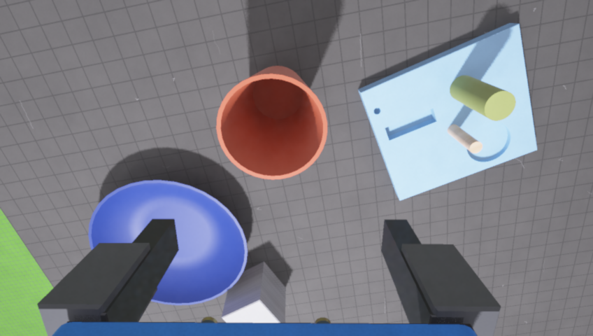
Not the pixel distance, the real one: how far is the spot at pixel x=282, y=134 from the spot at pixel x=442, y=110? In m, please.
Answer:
0.16
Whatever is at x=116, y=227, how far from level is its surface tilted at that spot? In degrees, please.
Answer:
38
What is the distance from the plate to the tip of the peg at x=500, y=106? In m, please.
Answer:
0.07
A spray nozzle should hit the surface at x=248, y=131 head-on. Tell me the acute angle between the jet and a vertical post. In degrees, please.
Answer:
84
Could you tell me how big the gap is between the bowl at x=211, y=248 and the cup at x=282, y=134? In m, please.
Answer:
0.09
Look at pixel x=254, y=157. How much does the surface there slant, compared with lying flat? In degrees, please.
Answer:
83
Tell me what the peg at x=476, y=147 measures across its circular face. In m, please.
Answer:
0.01
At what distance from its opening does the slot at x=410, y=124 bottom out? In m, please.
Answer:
0.01
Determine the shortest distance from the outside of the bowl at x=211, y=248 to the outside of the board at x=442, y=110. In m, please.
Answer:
0.17
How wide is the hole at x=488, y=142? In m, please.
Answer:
0.05
